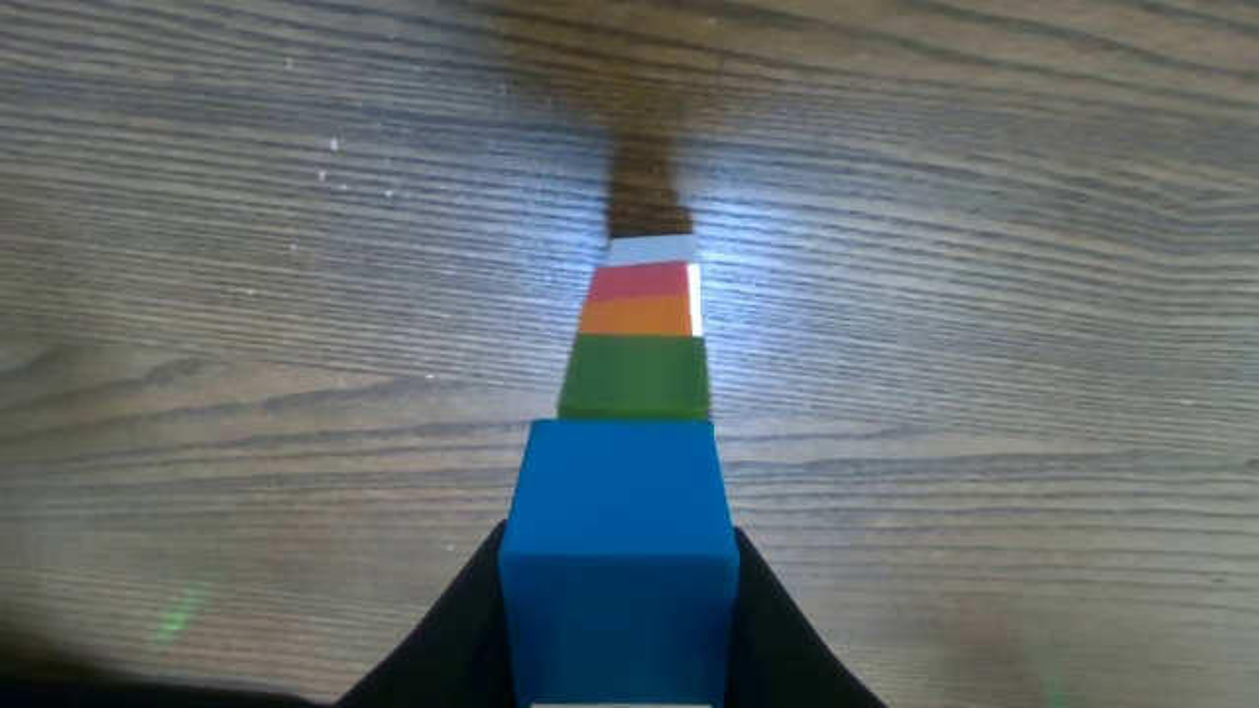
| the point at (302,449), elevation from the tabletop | 0.0 cm |
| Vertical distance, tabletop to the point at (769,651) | 15.0 cm |
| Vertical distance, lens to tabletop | 19.3 cm |
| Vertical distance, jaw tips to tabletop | 12.1 cm |
